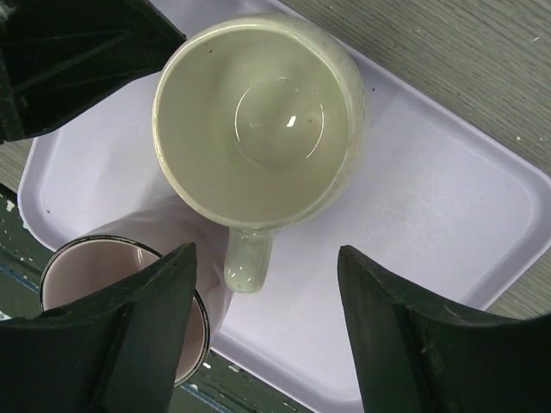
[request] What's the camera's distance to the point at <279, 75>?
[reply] 0.184 m, roughly.
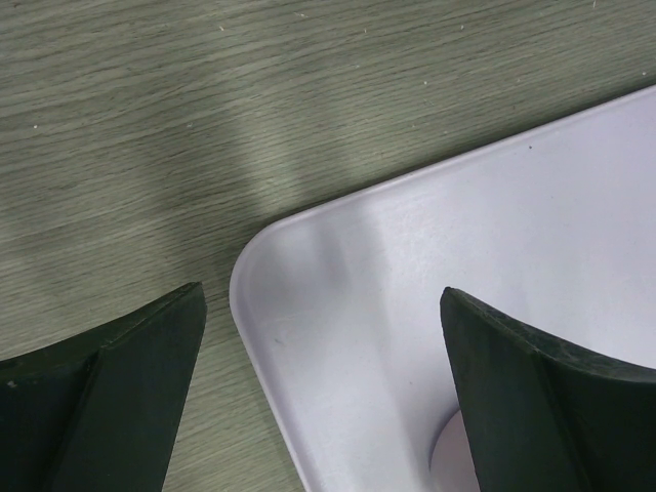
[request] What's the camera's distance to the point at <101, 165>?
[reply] 0.164 m, roughly.
